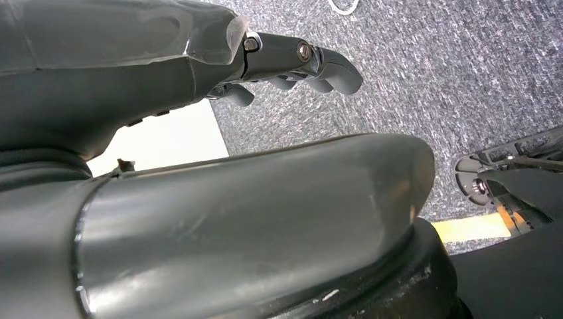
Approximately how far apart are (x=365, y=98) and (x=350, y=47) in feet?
0.387

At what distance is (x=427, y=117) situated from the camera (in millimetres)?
551

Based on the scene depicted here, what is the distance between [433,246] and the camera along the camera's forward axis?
0.276ft

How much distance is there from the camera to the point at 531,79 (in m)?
0.427

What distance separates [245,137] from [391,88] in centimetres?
55.4

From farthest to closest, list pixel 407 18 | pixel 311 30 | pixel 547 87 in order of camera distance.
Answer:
1. pixel 311 30
2. pixel 407 18
3. pixel 547 87

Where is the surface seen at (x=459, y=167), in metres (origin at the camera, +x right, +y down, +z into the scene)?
(0.323, 0.010, 0.518)

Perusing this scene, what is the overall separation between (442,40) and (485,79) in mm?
101

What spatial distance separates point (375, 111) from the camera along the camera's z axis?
2.072 ft

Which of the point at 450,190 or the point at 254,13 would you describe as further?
the point at 254,13

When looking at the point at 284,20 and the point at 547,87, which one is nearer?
the point at 547,87

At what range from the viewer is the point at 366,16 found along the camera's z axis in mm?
595

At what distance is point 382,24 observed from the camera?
22.69 inches

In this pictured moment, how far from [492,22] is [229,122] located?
0.816 metres

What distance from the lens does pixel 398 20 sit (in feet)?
1.807

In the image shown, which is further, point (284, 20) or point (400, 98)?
point (284, 20)

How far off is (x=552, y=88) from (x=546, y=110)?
31 millimetres

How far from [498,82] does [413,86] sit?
0.138 meters

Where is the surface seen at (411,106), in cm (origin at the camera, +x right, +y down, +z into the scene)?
(25.8, -11.1, 57.0)

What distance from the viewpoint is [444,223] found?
1.882 ft

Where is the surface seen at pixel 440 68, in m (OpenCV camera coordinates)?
(0.287, -0.168, 0.516)

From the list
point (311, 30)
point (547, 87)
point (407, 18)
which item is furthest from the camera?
point (311, 30)

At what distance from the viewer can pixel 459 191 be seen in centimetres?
53.6
